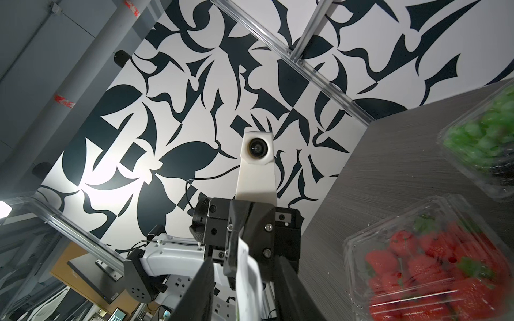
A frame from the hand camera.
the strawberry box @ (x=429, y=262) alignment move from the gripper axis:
25.6 centimetres right, 14.3 centimetres down
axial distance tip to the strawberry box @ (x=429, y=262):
10.7 centimetres
